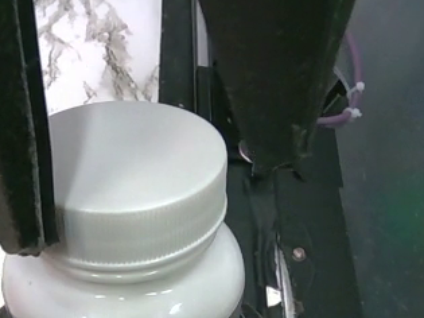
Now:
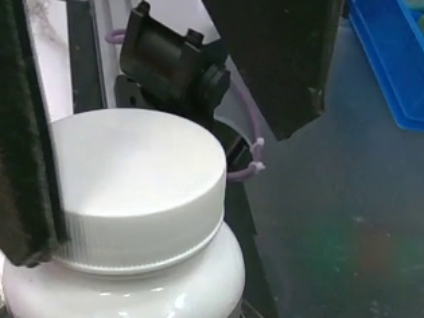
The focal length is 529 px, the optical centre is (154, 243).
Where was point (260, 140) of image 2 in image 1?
[360, 85]
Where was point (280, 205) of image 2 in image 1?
[373, 158]
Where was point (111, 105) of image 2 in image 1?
[201, 33]
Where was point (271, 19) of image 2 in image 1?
moved
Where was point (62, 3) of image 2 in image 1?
out of view
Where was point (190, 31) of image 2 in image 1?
out of view
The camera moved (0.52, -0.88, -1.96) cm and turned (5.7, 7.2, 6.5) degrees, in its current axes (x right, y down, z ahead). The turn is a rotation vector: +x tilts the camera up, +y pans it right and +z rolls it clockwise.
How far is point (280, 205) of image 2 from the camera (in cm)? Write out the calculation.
Match in image 1: (373, 158)
Lens distortion: small
With the camera's turn undone = (373, 158) rotated by (-5.7, -7.2, -6.5) degrees = (289, 194)
Parallax in y = 194 - 205 = -11 px
Pixels from centre = 194 - 243 = -49 px
Depth = (focal length * move down - pixels from centre * move ahead) / parallax = (529 * (-0.88) - (-49) * (-1.96)) / (-11) = (-465.52 - 96.04) / (-11) = -561.56 / (-11) = 51.1 cm
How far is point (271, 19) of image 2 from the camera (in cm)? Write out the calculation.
Match in image 1: it moved, so can't triangulate
Depth: about 11.6 cm
